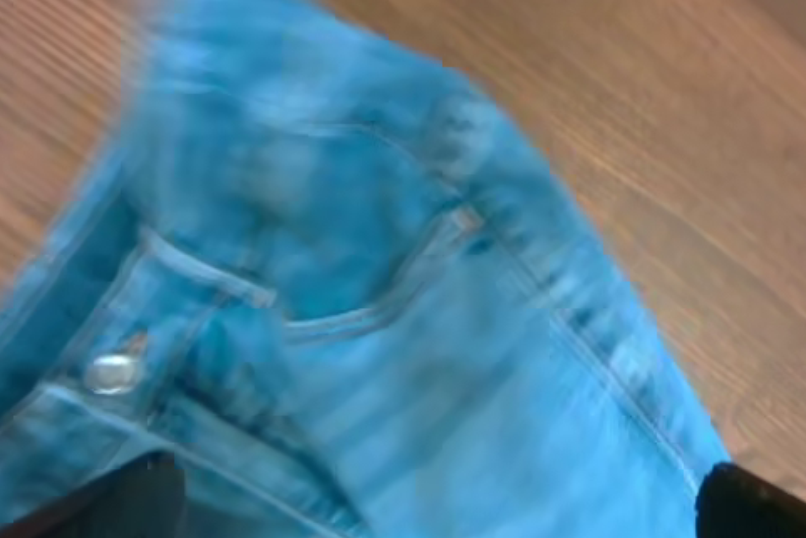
Does reaching the metal button located at <113, 372> mean moving the hand left or right?
Pretty sure it's left.
From the tips of the fingers, how far forward along the approach axis is the metal button located at <113, 372> (mm)?
The metal button located at <113, 372> is 122 millimetres ahead.
